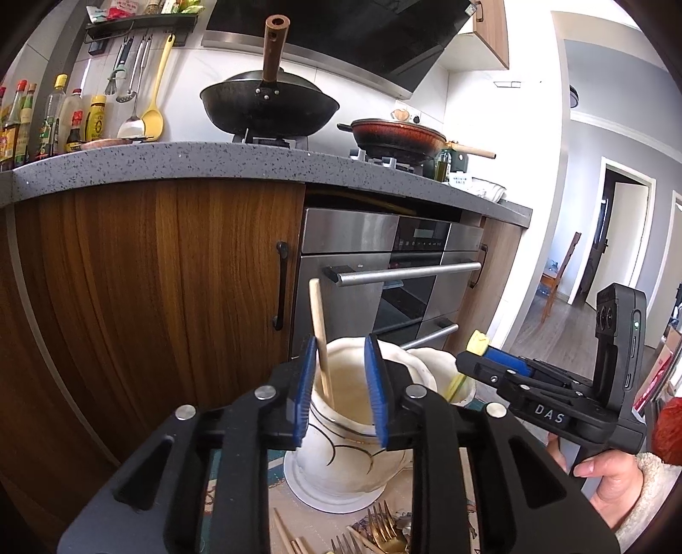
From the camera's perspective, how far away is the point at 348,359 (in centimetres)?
17.6

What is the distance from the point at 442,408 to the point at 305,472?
13.7cm

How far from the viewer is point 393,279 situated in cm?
49.2

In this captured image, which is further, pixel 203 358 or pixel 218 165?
pixel 203 358

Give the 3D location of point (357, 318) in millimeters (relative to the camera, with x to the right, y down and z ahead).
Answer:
(42, 83, 550)

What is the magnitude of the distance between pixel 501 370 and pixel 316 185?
351 mm

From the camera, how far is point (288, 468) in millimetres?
192

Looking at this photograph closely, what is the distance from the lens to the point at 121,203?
23.3 cm

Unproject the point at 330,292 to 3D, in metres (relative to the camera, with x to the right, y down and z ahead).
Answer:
(-0.013, 0.024, 0.477)

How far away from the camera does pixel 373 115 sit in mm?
962

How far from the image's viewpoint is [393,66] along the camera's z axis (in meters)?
0.79

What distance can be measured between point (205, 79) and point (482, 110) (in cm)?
122.9

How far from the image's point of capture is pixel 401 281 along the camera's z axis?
0.58 metres

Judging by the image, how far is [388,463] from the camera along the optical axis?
0.426 ft

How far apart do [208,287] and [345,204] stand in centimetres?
25.7

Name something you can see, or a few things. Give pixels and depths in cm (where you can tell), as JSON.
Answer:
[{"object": "wok", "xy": [268, 107], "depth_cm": 44.0}, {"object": "wooden chopstick", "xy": [319, 336]}]

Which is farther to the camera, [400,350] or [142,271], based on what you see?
[142,271]

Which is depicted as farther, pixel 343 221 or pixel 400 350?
pixel 343 221
